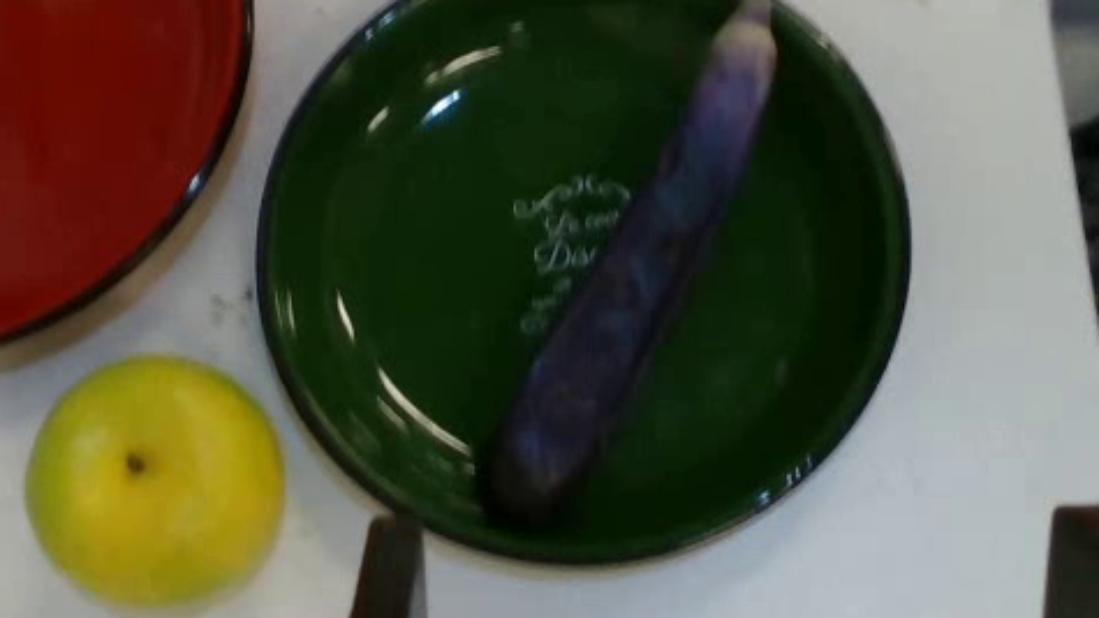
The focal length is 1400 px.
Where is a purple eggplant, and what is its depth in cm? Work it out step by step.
Location: (570, 403)
Opposite edges: (507, 518), (771, 32)
Span in pixels = sqrt((771 - 507)^2 + (518 - 32)^2) = 553 px
Physical span: about 19.1 cm
Depth = focal length * physical span / span in pixels = 1400 * 19.1 / 553 = 48.4 cm
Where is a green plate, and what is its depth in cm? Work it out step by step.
Location: (461, 158)
Opposite edges: (266, 189), (901, 316)
Span in pixels = sqrt((901 - 266)^2 + (316 - 189)^2) = 648 px
Physical span: about 22.5 cm
Depth = focal length * physical span / span in pixels = 1400 * 22.5 / 648 = 48.6 cm
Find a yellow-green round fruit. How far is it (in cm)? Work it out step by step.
Location: (153, 466)
Opposite edges: (26, 480), (281, 480)
Span in pixels = 281 - 26 = 255 px
Physical span: about 8.0 cm
Depth = focal length * physical span / span in pixels = 1400 * 8.0 / 255 = 43.9 cm
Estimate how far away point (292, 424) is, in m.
0.508
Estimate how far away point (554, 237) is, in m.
0.516
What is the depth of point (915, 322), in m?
0.495
